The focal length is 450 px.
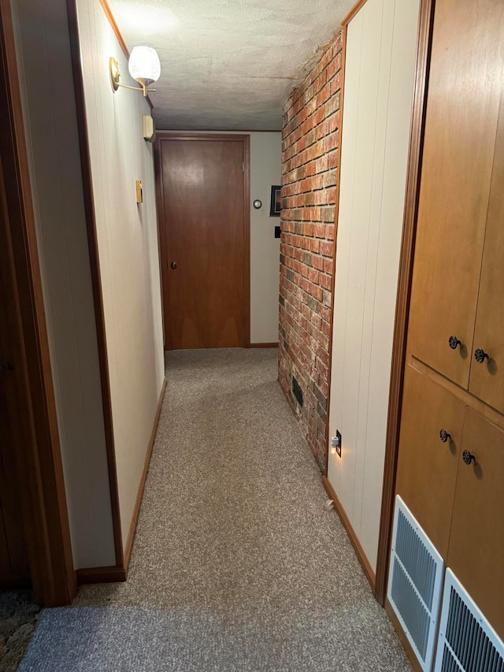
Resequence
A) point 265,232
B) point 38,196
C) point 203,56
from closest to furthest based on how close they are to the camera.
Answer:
point 38,196
point 203,56
point 265,232

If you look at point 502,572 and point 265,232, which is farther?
point 265,232

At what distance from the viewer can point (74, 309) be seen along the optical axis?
1.51 m

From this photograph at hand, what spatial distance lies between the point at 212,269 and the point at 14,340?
345 cm

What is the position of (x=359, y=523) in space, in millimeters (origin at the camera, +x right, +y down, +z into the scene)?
(457, 796, 1893)

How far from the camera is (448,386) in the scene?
46.0 inches

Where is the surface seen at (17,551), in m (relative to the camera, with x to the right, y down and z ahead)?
(-0.88, 0.81, 1.68)

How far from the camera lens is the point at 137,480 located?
2.25 metres

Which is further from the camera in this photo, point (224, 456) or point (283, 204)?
point (283, 204)

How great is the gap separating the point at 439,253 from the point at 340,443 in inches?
47.6

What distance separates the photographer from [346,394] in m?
2.05

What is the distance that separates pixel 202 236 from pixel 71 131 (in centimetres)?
331

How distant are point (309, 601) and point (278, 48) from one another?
2.49 metres

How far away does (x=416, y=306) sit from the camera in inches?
51.9

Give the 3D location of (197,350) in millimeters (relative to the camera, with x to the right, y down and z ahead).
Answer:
(-602, 165, 4898)

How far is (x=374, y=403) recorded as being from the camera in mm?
1698

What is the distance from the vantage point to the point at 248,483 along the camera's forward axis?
2.44 metres

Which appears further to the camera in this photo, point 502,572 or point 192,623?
point 192,623

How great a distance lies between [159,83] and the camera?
2809mm

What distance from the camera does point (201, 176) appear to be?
4.54 m

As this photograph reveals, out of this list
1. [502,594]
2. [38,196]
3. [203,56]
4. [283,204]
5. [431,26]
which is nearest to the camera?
[502,594]

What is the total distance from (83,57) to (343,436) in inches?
70.4

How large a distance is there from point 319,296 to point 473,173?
1.51m
